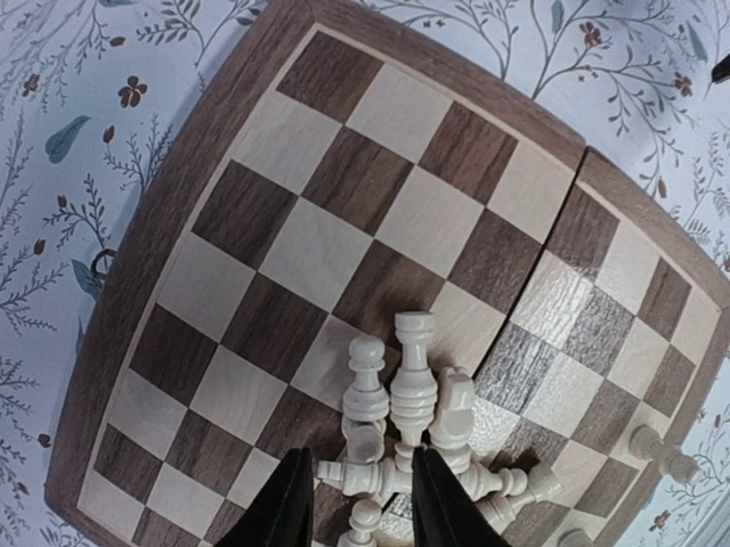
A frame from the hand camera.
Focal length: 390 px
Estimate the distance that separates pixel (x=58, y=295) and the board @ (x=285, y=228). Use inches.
5.1 in

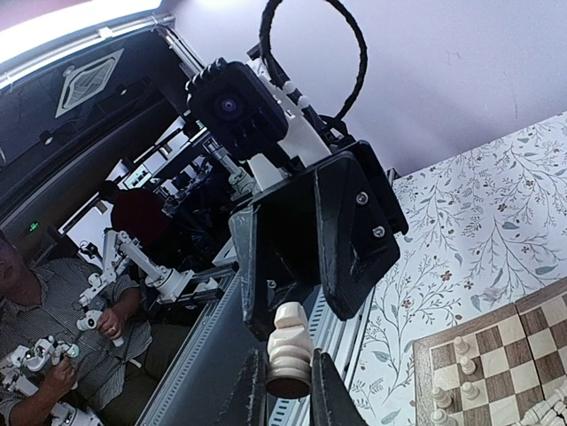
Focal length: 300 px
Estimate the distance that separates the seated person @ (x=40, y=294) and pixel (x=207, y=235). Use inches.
113.6 in

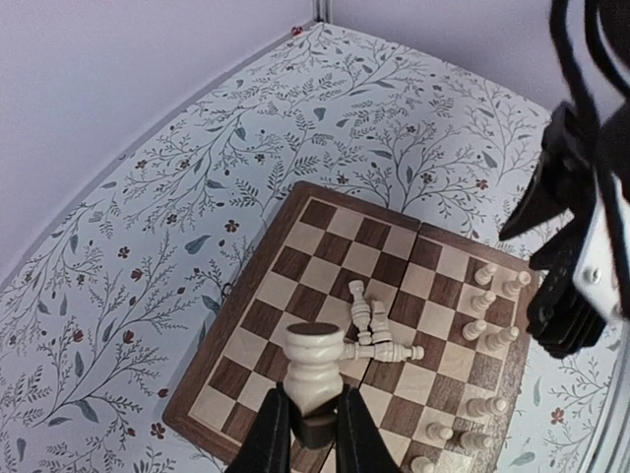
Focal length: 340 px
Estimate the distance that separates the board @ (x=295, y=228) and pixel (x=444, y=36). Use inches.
20.3 in

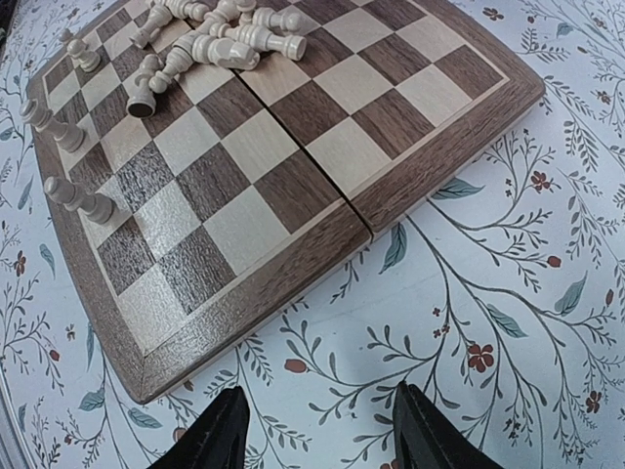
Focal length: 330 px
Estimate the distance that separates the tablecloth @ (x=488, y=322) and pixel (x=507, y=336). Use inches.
0.5 in

